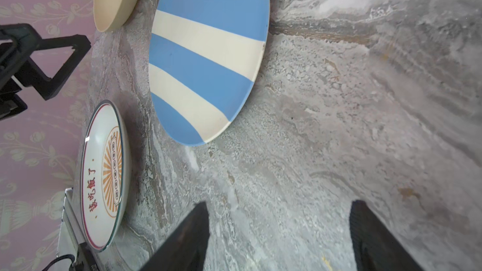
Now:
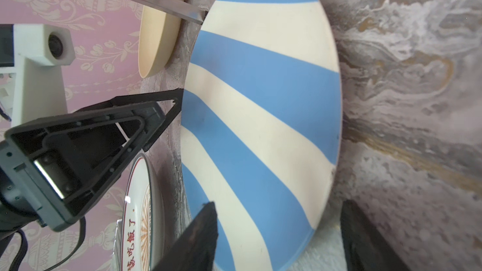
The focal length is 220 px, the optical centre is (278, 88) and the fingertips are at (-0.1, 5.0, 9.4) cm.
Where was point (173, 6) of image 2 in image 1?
out of view
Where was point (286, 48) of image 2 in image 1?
out of view
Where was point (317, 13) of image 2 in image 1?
out of view
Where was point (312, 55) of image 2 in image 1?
out of view
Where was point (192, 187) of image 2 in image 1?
[160, 108]
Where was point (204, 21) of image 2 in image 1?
out of view
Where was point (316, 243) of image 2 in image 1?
[255, 100]
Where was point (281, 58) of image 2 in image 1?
out of view
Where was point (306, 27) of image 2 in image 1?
out of view
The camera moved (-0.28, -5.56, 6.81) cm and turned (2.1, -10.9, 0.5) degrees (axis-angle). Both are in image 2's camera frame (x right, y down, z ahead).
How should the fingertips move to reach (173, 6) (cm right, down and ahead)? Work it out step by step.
Match in image 1: out of view, so can't triangulate
Estimated depth ≈ 20.7 cm
Right of the camera ≈ -9.9 cm
Down from the camera ≈ -7.3 cm
Offset = (right, down, depth) - fingertips = (-9.9, -7.3, 20.7) - (-0.1, 5.0, 9.4) = (-9.8, -12.3, 11.3) cm
Would the fingertips close on that exact spot? no
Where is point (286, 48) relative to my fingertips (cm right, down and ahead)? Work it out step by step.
Match in image 1: out of view, so can't triangulate
Estimated depth ≈ 13.0 cm
Right of the camera = (x - centre x) · depth / focal length = (286 - 278) · 13.0 / 220 = 0.5 cm
Down from the camera = (y - centre y) · depth / focal length = (48 - 88) · 13.0 / 220 = -2.4 cm
Offset = (right, down, depth) - fingertips = (0.5, -2.4, 13.0) - (-0.1, 5.0, 9.4) = (0.6, -7.4, 3.6) cm
Would the fingertips close on that exact spot? no
